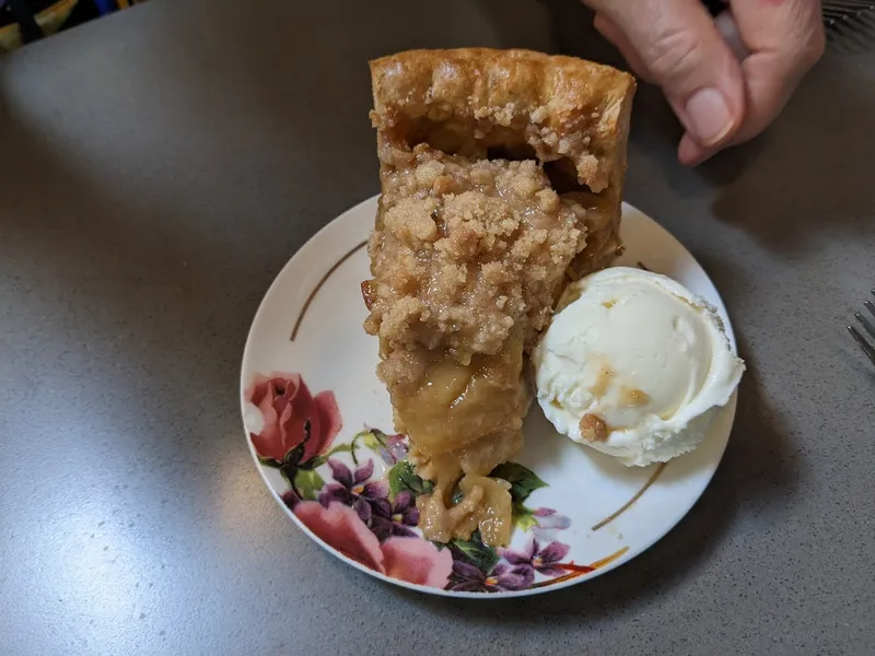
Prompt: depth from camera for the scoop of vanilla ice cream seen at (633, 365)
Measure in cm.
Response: About 34.1 cm.

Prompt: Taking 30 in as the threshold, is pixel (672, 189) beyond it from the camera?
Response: No.

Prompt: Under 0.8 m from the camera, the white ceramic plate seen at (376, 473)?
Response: Yes.

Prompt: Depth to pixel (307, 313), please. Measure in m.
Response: About 0.404 m.

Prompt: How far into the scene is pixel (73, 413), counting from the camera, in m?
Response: About 0.422 m.

